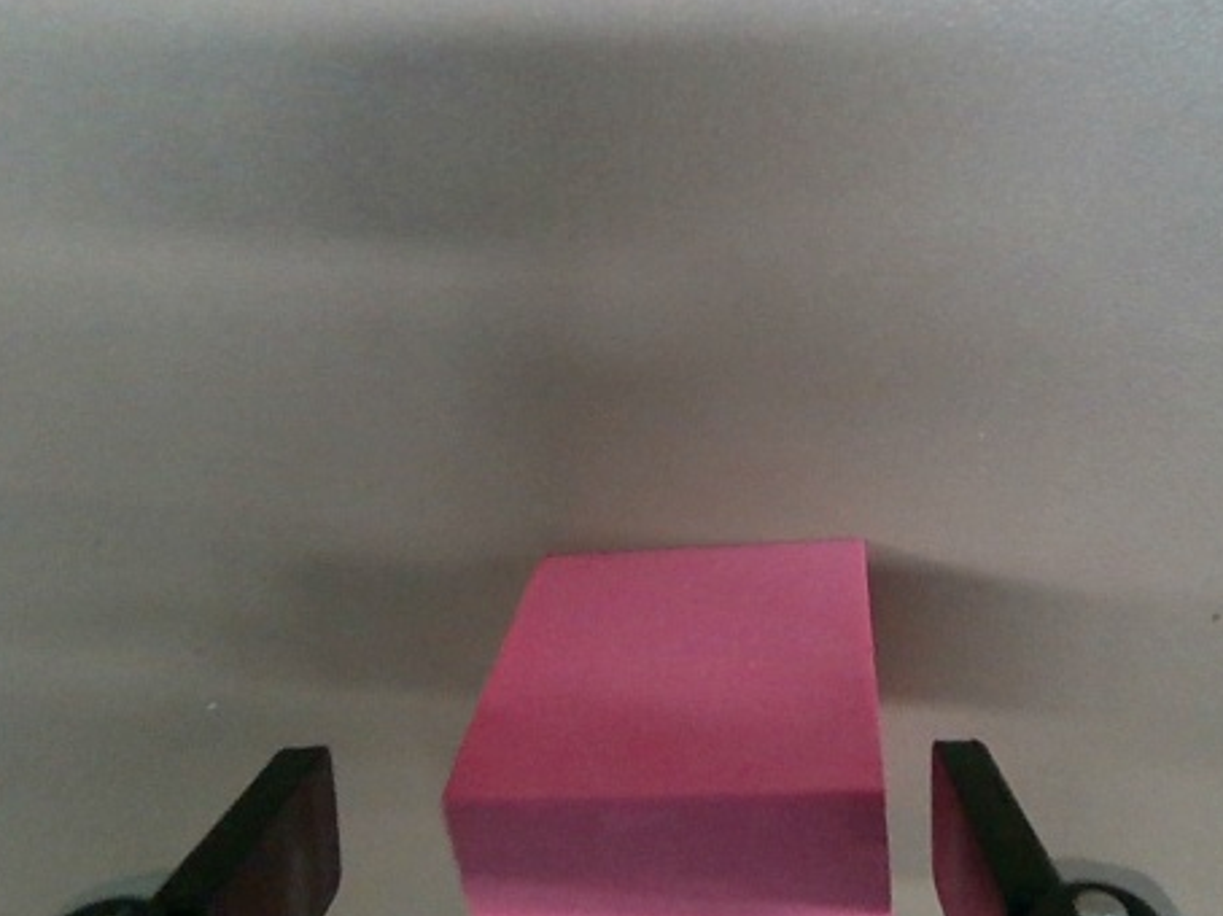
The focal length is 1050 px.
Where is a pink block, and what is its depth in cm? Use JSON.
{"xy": [664, 793], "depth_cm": 12.5}
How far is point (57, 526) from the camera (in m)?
0.20
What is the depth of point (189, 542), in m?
0.20
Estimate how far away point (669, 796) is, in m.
0.12
